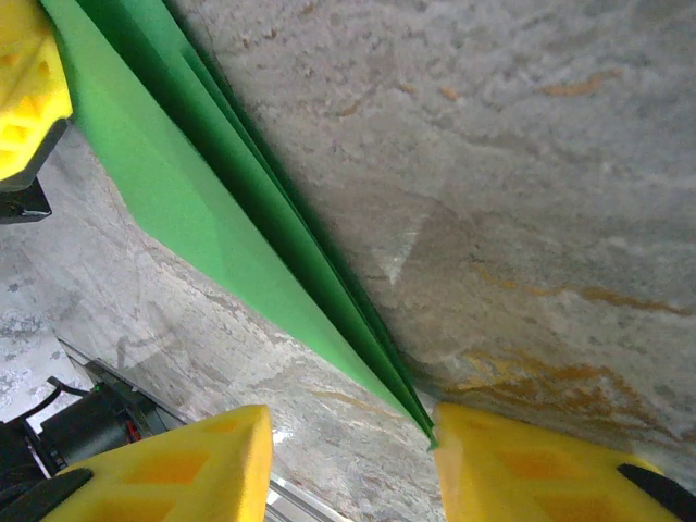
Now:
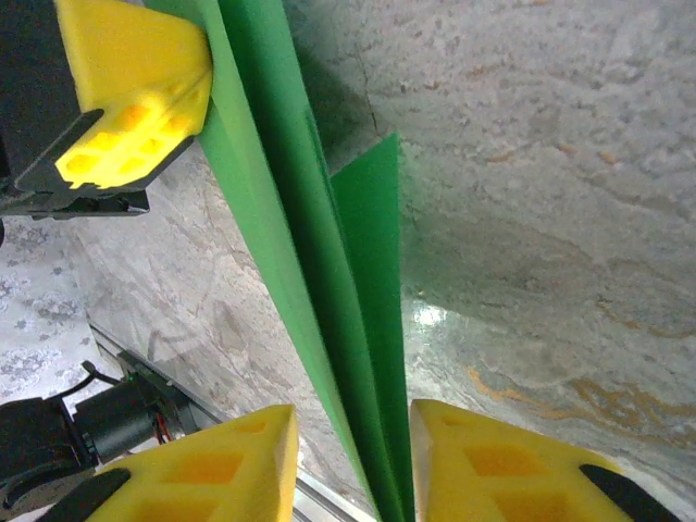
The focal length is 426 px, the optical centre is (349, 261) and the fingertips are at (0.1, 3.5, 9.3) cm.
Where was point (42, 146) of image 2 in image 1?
out of view
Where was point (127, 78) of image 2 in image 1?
out of view
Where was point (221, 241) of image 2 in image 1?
[135, 239]
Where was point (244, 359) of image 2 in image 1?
[185, 358]
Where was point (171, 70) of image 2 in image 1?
[1, 38]
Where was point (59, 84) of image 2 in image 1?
out of view
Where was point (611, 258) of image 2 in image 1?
[474, 211]
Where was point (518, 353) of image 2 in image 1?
[411, 328]
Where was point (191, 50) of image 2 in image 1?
[21, 16]
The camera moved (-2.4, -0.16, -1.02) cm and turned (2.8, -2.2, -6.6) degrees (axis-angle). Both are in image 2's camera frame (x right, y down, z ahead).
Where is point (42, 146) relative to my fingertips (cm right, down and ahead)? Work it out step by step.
In image 1: out of view, so can't triangulate
Depth ≈ 12.1 cm
Right of the camera = (x - centre x) * depth / focal length = (42 - 349) * 12.1 / 426 = -8.7 cm
Down from the camera = (y - centre y) * depth / focal length = (146 - 261) * 12.1 / 426 = -3.3 cm
Offset = (right, down, depth) - fingertips = (-8.7, -3.3, 12.1) - (0.1, 3.5, 9.3) = (-8.8, -6.8, 2.8) cm
Between the fingers? no
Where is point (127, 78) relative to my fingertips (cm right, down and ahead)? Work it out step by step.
In image 1: out of view, so can't triangulate
Depth ≈ 12.0 cm
Right of the camera = (x - centre x) * depth / focal length = (127 - 349) * 12.0 / 426 = -6.3 cm
Down from the camera = (y - centre y) * depth / focal length = (78 - 261) * 12.0 / 426 = -5.2 cm
Offset = (right, down, depth) - fingertips = (-6.3, -5.2, 12.0) - (0.1, 3.5, 9.3) = (-6.4, -8.7, 2.7) cm
Between the fingers? no
